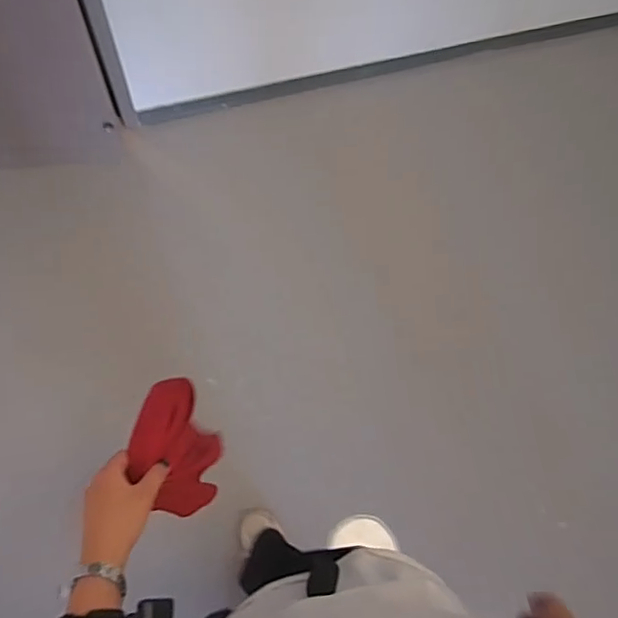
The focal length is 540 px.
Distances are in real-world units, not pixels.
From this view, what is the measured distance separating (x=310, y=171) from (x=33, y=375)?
992mm

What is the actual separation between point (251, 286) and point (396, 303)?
1.451 ft

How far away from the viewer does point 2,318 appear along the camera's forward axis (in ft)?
5.159

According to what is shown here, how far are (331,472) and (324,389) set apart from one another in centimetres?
23.3

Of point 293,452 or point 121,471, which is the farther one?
point 293,452

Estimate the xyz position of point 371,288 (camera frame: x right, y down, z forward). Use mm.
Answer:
(172, -56, 1494)

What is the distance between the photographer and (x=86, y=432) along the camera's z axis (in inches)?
61.70

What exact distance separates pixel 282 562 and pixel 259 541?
0.077 meters

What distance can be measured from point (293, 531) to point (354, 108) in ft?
3.989

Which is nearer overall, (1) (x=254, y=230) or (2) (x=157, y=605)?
(2) (x=157, y=605)

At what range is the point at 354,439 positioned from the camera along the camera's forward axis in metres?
1.523

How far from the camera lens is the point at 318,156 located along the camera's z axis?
1527mm

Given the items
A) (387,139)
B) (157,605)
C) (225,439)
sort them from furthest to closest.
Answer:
(225,439) → (387,139) → (157,605)

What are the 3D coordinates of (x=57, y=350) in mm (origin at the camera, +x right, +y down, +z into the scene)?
(-741, 121, 1602)

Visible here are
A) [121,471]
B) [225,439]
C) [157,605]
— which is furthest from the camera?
[225,439]

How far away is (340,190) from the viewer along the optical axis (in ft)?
4.966

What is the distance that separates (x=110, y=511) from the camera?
50.3 cm

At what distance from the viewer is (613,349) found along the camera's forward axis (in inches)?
41.98

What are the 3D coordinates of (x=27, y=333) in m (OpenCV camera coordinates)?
(-0.822, 0.072, 1.590)

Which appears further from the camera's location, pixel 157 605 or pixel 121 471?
pixel 121 471

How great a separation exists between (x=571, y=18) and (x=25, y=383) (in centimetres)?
229.7

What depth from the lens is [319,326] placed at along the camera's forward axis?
157.7 centimetres

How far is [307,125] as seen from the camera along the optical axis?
1.532m
